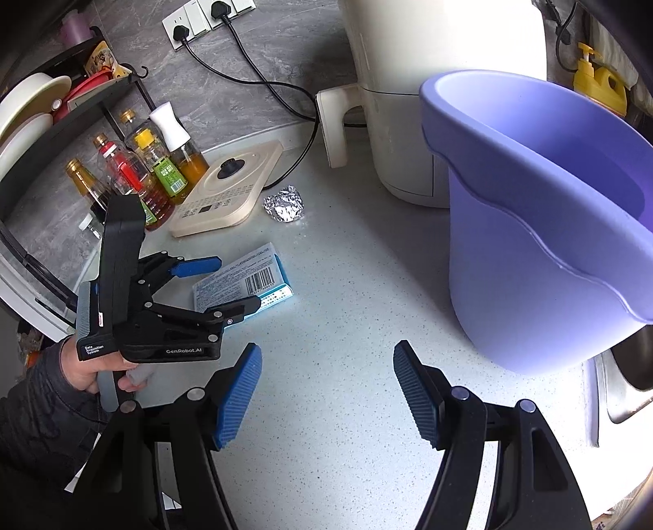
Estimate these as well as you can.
the depth at pixel (194,335)? Round it.
About 6 inches.
Could you check which is nearer to the camera, pixel (287,205) or pixel (330,402)?
Pixel (330,402).
What's the range from the camera to pixel (506,453)? Round it.
About 2 inches.
